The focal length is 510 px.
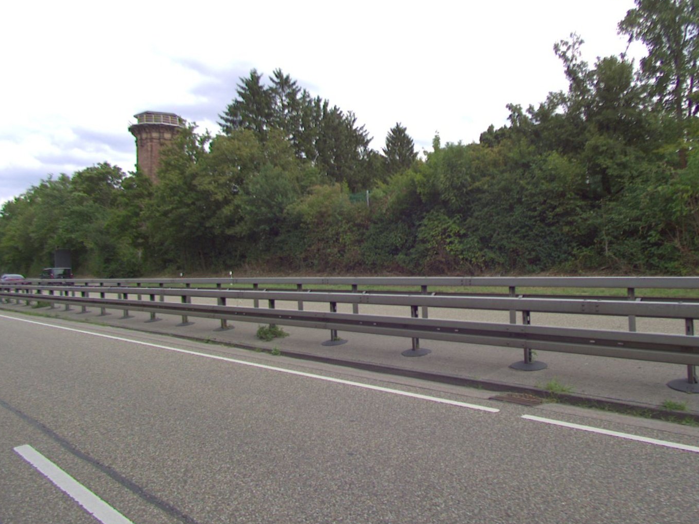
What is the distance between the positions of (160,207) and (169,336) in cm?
3674

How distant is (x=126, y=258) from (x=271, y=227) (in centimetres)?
3825

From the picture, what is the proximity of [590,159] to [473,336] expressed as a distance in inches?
779

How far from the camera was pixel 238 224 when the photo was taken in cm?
4632

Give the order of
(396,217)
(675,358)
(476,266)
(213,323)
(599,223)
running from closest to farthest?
(675,358), (213,323), (599,223), (476,266), (396,217)

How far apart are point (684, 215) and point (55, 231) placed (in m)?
87.0

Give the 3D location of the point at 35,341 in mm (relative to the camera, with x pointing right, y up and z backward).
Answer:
(-7009, -1739, -12164)

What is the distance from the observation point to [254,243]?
45.3 meters

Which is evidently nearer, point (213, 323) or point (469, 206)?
point (213, 323)

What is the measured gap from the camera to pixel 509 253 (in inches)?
1003

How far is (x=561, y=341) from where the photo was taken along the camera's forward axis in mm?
6203

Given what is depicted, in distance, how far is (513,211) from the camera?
25.9 metres

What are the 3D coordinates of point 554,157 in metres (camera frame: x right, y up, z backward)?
(9.92, 4.92, -24.14)

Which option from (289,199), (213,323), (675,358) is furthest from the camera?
(289,199)

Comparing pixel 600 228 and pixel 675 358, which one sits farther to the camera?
pixel 600 228

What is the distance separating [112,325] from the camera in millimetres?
15312

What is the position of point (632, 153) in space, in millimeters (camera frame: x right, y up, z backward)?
(13254, 4935, -23128)

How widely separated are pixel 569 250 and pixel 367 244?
13335 mm

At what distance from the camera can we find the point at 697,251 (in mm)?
19441

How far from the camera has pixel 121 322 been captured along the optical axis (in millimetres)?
15783

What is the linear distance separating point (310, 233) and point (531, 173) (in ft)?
55.7

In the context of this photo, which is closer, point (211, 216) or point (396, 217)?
point (396, 217)

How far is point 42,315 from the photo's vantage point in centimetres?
2060
